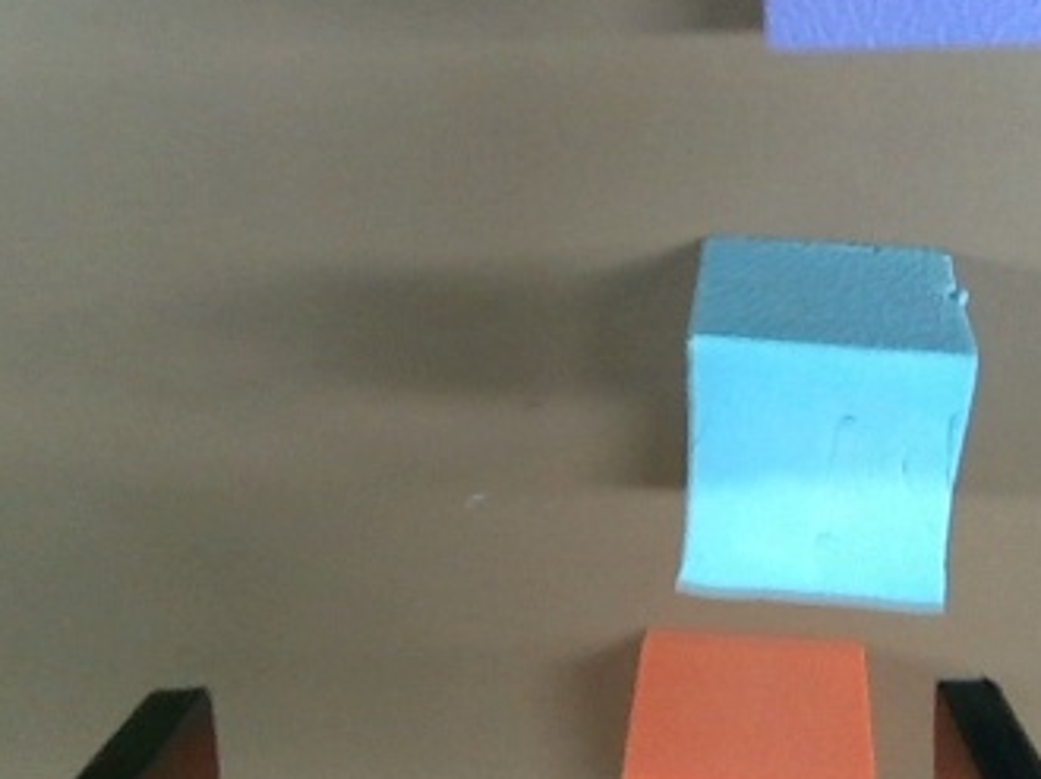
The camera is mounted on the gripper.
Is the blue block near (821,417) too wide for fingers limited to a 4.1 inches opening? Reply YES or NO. NO.
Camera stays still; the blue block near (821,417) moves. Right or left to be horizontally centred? Left.
